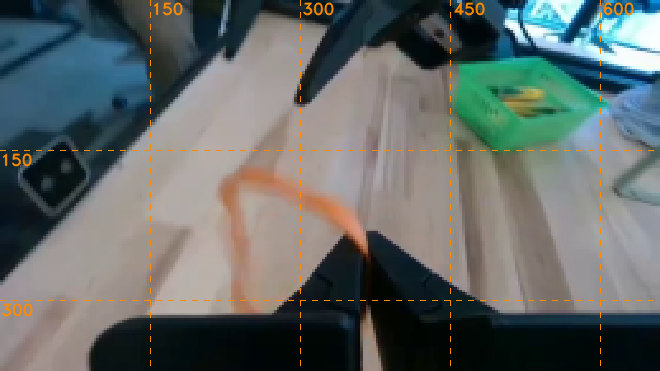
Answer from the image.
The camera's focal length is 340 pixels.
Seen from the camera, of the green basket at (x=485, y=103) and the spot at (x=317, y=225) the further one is the green basket at (x=485, y=103).
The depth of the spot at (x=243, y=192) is 29.3cm.
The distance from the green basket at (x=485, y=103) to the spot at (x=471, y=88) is 2.7cm.
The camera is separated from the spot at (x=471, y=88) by 39.2cm.
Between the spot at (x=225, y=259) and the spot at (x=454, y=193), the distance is 22.3cm.
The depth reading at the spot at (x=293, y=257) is 25.8cm.
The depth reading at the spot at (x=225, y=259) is 24.8cm.
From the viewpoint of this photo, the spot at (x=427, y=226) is 29.9cm away.
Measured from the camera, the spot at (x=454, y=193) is 33.3cm away.
